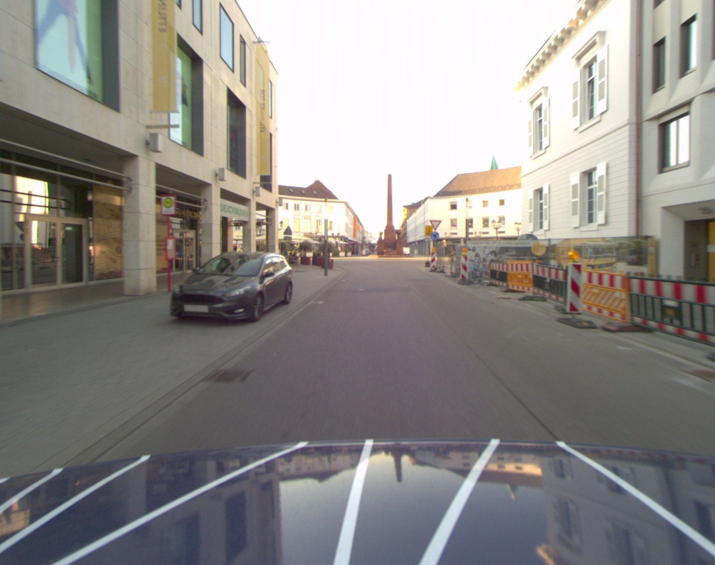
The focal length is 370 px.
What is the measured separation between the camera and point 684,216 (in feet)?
41.9

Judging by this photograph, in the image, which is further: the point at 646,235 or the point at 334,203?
the point at 334,203

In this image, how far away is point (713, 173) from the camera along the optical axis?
11251mm

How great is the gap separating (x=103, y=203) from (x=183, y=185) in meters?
2.89

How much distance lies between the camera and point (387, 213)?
5133cm

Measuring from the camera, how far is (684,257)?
13136 millimetres

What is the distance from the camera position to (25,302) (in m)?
10.7

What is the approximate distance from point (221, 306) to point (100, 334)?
7.66ft

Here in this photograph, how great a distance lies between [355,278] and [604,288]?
14.0 meters

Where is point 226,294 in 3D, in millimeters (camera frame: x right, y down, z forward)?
(-2608, 225, 7581)

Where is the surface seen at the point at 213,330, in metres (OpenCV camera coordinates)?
(-2.96, 0.97, 7.89)

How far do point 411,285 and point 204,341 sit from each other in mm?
10800

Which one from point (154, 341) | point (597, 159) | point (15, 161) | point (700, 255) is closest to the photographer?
point (154, 341)

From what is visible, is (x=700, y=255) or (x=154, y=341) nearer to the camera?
(x=154, y=341)

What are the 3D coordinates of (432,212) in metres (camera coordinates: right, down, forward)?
(15.40, -14.19, 73.99)

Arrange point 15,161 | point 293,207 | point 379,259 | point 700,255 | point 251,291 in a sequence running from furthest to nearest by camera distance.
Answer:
point 293,207 → point 379,259 → point 700,255 → point 15,161 → point 251,291

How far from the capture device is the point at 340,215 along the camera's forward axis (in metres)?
75.2

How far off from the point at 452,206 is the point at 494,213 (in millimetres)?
8669

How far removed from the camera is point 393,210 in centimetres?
5090

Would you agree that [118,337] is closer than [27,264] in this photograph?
Yes

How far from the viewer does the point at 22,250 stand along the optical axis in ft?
36.9

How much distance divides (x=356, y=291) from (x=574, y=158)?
44.7 feet

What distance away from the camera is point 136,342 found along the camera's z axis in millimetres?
6834
